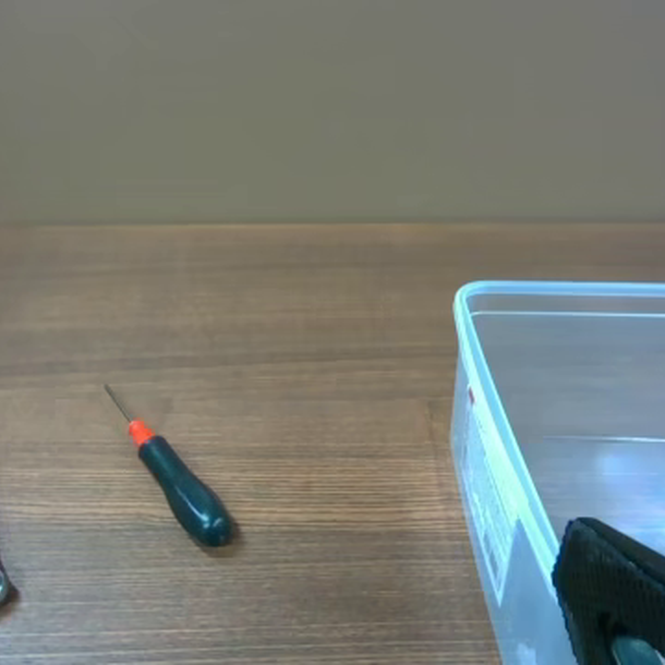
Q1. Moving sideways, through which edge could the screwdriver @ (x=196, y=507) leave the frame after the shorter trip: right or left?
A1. left

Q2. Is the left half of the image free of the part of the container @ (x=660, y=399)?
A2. yes

